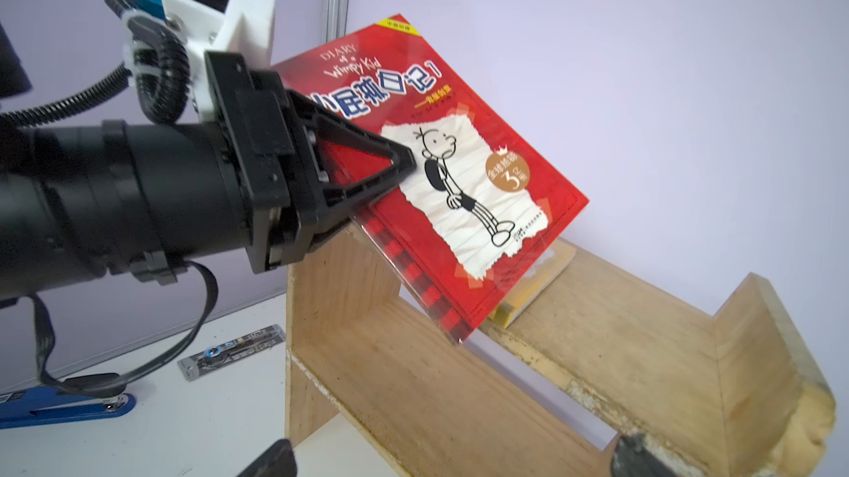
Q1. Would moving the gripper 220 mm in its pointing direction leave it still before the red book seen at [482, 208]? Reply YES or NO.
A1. NO.

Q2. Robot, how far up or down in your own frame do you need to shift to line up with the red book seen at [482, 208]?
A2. Up 27 mm.

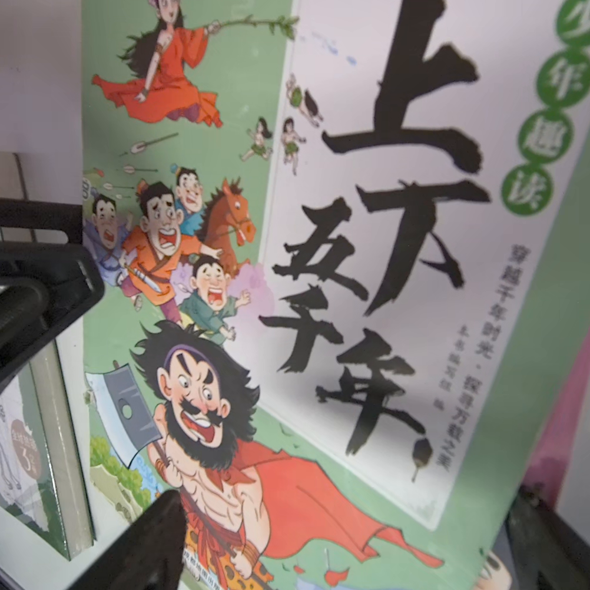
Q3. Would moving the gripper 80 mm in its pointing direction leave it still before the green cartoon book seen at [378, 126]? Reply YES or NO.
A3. NO.

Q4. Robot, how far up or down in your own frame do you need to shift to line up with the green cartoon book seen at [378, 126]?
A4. Up 78 mm.

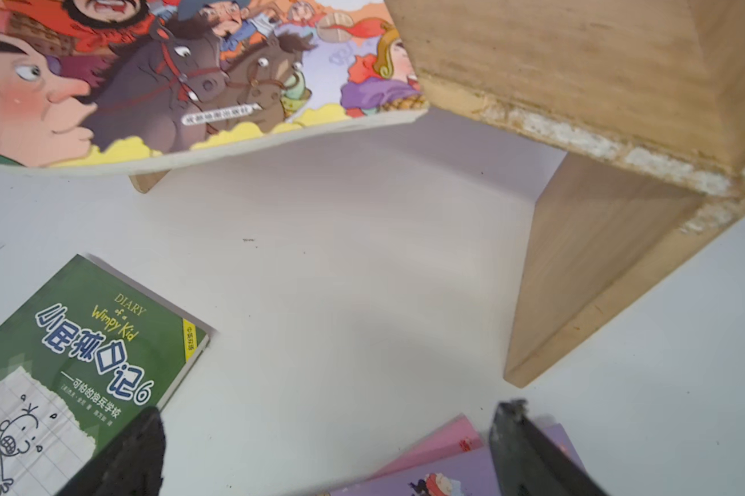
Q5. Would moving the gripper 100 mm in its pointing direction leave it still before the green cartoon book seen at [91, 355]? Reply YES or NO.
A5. YES.

